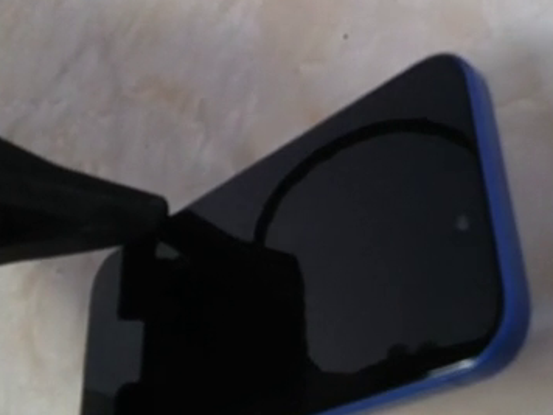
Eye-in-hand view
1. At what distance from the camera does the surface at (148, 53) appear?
34.6 cm
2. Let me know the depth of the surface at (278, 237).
18.6 cm
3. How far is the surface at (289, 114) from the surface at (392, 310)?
12.3 cm
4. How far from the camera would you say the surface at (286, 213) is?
18.7 cm
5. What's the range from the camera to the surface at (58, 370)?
31.4 cm
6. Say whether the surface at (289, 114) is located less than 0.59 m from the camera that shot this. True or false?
true
